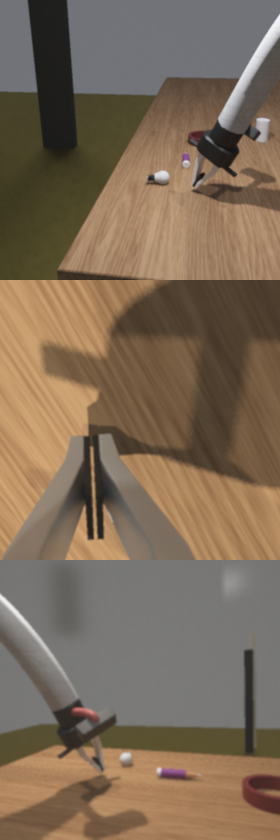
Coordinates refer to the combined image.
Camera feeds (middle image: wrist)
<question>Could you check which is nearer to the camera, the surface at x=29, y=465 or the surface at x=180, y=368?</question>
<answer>The surface at x=180, y=368 is nearer.</answer>
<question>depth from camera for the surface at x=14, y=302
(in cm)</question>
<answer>It's 14.1cm away.</answer>
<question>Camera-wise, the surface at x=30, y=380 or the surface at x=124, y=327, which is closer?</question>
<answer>The surface at x=124, y=327 is the nearer one.</answer>
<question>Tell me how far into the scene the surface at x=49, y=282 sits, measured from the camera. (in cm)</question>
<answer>13.3cm.</answer>
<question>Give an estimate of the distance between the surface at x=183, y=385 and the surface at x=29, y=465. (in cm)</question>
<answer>Close to 9.6cm.</answer>
